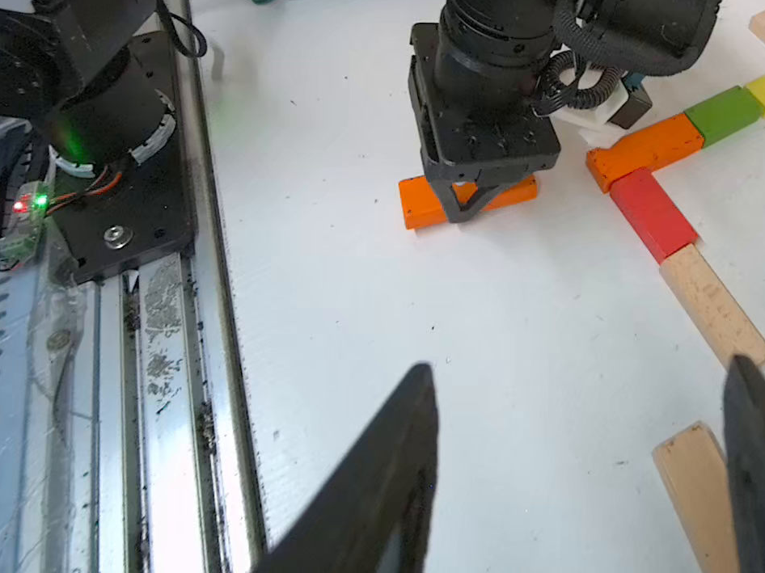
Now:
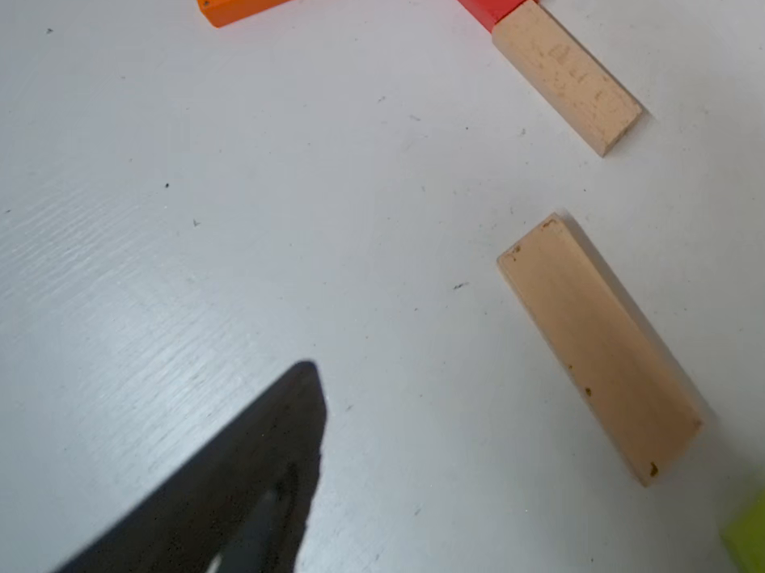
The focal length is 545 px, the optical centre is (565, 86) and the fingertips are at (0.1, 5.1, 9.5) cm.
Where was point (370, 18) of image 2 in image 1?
[573, 236]
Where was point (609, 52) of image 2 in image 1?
[746, 297]
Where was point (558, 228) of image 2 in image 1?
[703, 434]
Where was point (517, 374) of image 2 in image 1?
[659, 552]
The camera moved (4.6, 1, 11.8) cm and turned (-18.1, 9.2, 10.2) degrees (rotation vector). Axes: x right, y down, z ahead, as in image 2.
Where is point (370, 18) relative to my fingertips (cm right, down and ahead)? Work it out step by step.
Same point in image 1: (573, 236)
Lens distortion: small
Without the rotation = (573, 236) rotated by (18.1, -9.2, -10.2) degrees = (497, 65)
Disparity in x = 497 - 370 = 127 px
Pixels from centre = 497 - 565 = -68 px
Depth = (focal length · move right - pixels from centre · move ahead) / disparity = (545 · 4.6 - (-68) · 11.8) / 127 = (2507 - (-802.4)) / 127 = 3309.4 / 127 = 26.1 cm
Right of the camera ≈ -9.4 cm
Down from the camera ≈ -3.0 cm
Offset = (right, down, depth) - fingertips = (-9.4, -3.0, 26.1) - (0.1, 5.1, 9.5) = (-9.5, -8.1, 16.6) cm
Would the fingertips close on that exact spot? no
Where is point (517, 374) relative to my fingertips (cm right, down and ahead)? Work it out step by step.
Same point in image 1: (659, 552)
Lens distortion: small
Without the rotation = (659, 552) rotated by (18.1, -9.2, -10.2) degrees = (614, 294)
Disparity in x = 614 - 517 = 97 px
Pixels from centre = 614 - 565 = 49 px
Depth = (focal length · move right - pixels from centre · move ahead) / disparity = (545 · 4.6 - 49 · 11.8) / 97 = (2507 - 578.2) / 97 = 1928.8 / 97 = 19.9 cm
Right of the camera ≈ -1.8 cm
Down from the camera ≈ 9.9 cm
Offset = (right, down, depth) - fingertips = (-1.8, 9.9, 19.9) - (0.1, 5.1, 9.5) = (-1.9, 4.8, 10.4) cm
Would the fingertips close on that exact spot? no
